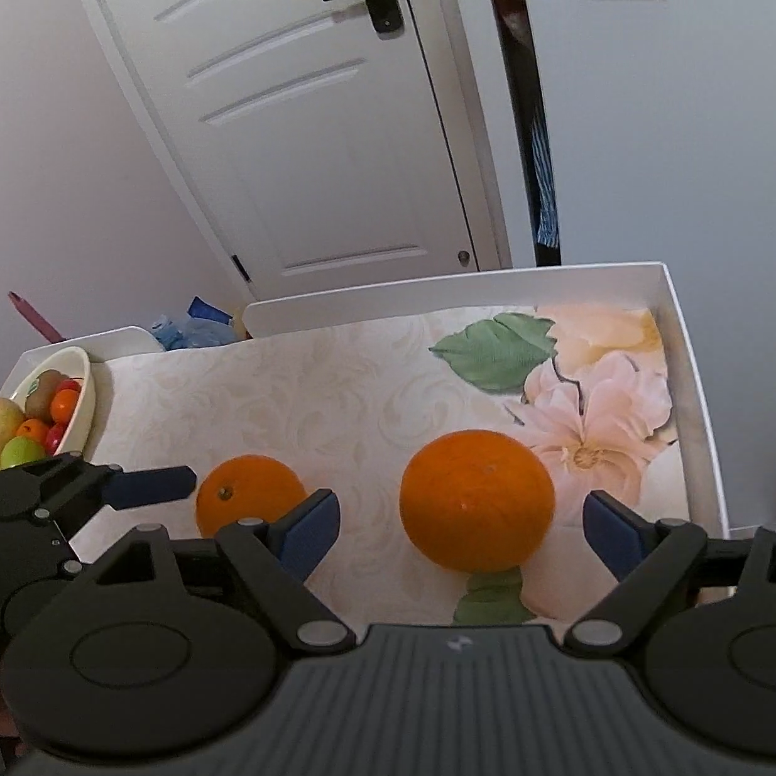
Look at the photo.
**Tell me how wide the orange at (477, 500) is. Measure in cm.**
Approx. 6.0 centimetres.

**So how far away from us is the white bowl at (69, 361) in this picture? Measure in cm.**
Approx. 33.9 centimetres.

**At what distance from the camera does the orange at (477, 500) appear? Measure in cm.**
Approx. 16.4 centimetres.

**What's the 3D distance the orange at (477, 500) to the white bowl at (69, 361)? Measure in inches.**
Approx. 17.0 inches.

